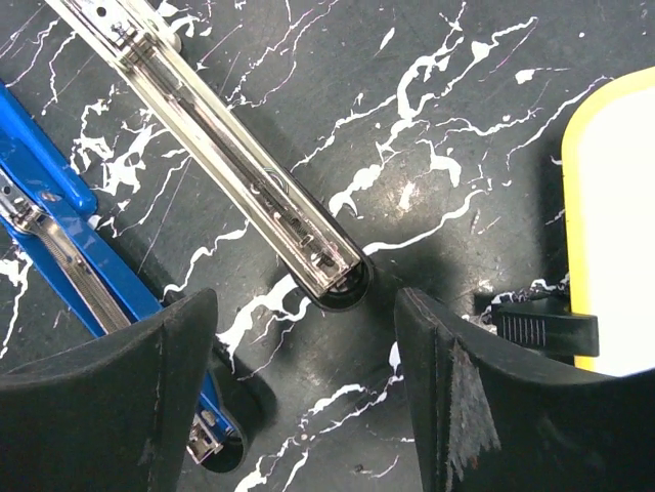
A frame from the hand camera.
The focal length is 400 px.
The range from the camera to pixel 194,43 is 19 cm.
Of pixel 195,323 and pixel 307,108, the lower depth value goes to pixel 195,323.
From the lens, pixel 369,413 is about 18 cm away.
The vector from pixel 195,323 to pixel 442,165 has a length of 12 cm.
